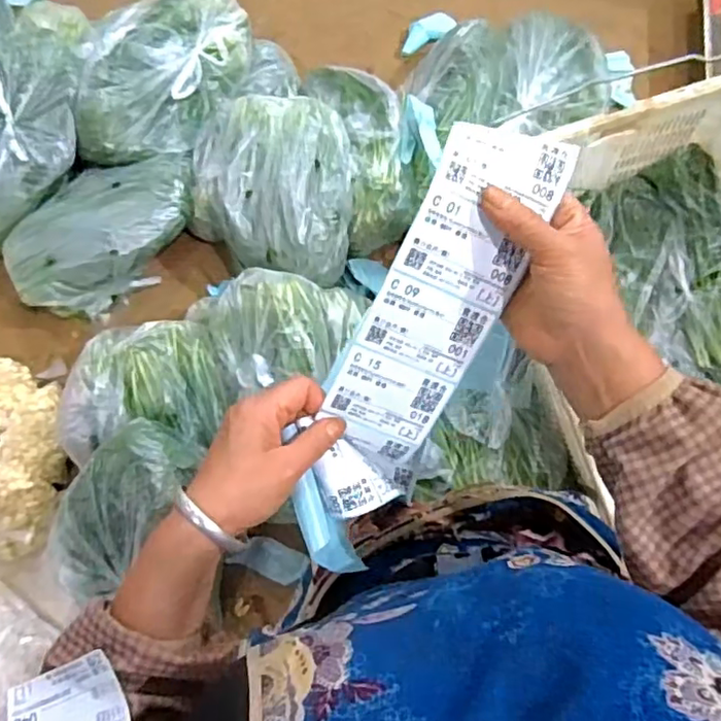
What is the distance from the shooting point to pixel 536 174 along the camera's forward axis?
1.159ft

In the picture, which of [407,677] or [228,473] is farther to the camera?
[228,473]

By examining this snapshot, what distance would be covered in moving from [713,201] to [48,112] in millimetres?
1297

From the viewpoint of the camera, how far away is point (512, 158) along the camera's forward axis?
13.85 inches

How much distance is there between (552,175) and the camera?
0.354 meters

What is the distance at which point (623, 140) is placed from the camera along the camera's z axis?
1.068m

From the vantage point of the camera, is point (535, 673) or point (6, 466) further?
point (6, 466)

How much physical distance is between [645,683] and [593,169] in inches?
42.38

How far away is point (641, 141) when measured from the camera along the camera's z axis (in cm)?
108.6

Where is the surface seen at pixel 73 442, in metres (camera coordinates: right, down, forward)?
(-0.529, 0.151, 1.155)

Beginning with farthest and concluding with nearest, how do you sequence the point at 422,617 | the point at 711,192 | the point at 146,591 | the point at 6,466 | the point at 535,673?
the point at 6,466, the point at 711,192, the point at 146,591, the point at 422,617, the point at 535,673

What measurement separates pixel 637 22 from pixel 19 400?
5.162ft

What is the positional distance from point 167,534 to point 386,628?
0.444ft

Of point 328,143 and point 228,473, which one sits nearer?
point 228,473

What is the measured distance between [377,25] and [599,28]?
51.3 cm

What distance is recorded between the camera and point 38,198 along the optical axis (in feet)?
4.261

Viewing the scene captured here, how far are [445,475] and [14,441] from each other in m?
0.871

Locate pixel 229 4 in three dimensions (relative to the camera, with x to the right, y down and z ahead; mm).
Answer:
(-280, -760, 1338)

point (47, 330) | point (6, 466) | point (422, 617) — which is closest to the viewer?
point (422, 617)

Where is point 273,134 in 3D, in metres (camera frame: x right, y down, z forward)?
(-0.169, -0.439, 1.218)

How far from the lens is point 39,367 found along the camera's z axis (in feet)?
4.376

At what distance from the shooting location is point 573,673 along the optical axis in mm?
249

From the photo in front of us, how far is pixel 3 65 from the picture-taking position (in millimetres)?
1256
